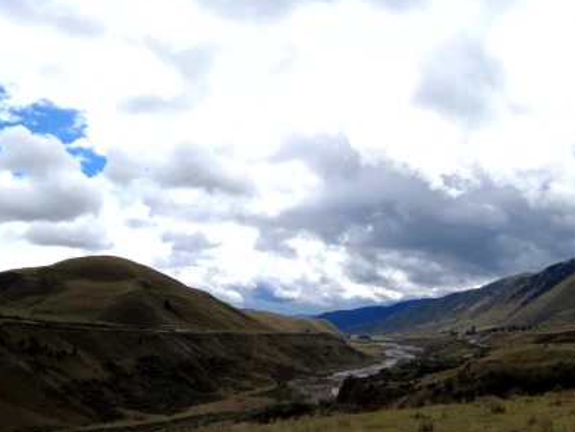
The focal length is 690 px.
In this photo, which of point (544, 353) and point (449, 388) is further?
point (544, 353)

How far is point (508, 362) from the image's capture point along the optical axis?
6379 cm

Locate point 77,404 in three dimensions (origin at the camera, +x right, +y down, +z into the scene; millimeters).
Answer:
(-23082, 20850, 77869)

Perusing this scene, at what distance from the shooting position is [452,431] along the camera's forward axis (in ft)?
69.4

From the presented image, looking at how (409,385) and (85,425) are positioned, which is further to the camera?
(85,425)

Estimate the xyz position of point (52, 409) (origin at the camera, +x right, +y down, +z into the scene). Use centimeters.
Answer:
(-2443, 2018, 7387)

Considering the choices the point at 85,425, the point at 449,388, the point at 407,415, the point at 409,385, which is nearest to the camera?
the point at 407,415

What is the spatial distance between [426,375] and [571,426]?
178ft

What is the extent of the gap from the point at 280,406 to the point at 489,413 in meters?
26.4

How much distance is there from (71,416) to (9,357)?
36.2ft

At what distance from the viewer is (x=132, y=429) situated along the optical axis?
69.3 metres

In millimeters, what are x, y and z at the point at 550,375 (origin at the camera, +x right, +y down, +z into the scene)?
(16728, 10114, 42319)

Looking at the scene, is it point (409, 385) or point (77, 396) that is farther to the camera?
point (77, 396)

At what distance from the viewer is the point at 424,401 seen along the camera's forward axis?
149 feet

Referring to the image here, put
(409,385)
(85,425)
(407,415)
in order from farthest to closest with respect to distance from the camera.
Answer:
(85,425) > (409,385) > (407,415)

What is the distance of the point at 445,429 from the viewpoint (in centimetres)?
2155

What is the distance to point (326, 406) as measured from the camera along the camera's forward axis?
55.8m

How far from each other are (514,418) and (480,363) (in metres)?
43.2

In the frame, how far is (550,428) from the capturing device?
61.9ft

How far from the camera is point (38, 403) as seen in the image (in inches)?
2899

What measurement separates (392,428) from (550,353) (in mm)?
48736

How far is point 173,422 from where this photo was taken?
74.3 m

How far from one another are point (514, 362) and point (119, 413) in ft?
147
